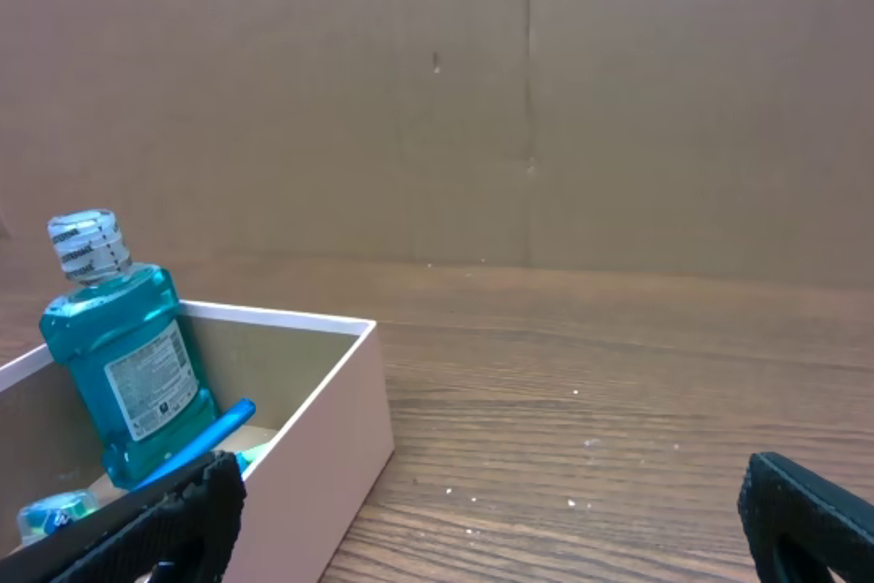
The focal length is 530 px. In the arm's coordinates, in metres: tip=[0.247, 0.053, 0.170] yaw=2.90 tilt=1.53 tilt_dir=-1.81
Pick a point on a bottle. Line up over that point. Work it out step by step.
Bottle: at (109, 329)
Where the gripper would land: below the picture
Offset right in the picture: about -0.213 m
Offset up in the picture: about 0.179 m
Picture right, in the arm's axes = (cos(yaw), sin(yaw)) = (cos(2.90), sin(2.90)) = (-0.971, 0.239)
Picture up, in the arm's axes = (-sin(yaw), cos(yaw)) = (-0.239, -0.971)
Move = offset right * picture right + offset up * picture up = -0.213 * (-0.971, 0.239) + 0.179 * (-0.239, -0.971) = (0.164, -0.225) m
Target = tip + move = (0.247, 0.053) + (0.164, -0.225) = (0.411, -0.172) m
Length of the move = sqrt(0.164^2 + (-0.225)^2) = 0.278 m
Lined up to begin with (within 0.02 m)? 0.278 >= 0.02, so no
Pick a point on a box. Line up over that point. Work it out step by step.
Box: at (288, 358)
Where the gripper would land: below the picture
Offset right in the picture: about -0.135 m
Offset up in the picture: about 0.220 m
Picture right, in the arm's axes = (cos(yaw), sin(yaw)) = (cos(2.90), sin(2.90)) = (-0.971, 0.239)
Picture up, in the arm's axes = (-sin(yaw), cos(yaw)) = (-0.239, -0.971)
Move = offset right * picture right + offset up * picture up = -0.135 * (-0.971, 0.239) + 0.220 * (-0.239, -0.971) = (0.079, -0.246) m
Target = tip + move = (0.247, 0.053) + (0.079, -0.246) = (0.326, -0.193) m
Length of the move = sqrt(0.079^2 + (-0.246)^2) = 0.258 m
Lined up to begin with (within 0.02 m)? 0.258 >= 0.02, so no
